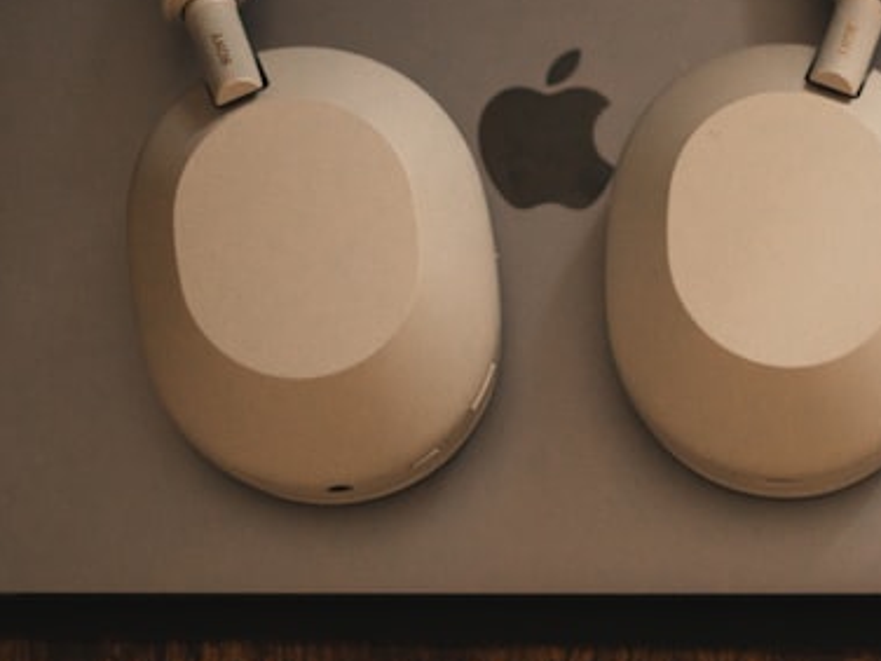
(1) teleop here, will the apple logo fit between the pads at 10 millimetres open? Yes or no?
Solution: No.
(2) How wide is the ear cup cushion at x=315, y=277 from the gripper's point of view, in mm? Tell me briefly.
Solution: The ear cup cushion at x=315, y=277: about 79 millimetres.
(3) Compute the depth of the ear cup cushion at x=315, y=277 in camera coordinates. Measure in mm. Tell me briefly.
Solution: 609 millimetres from the camera.
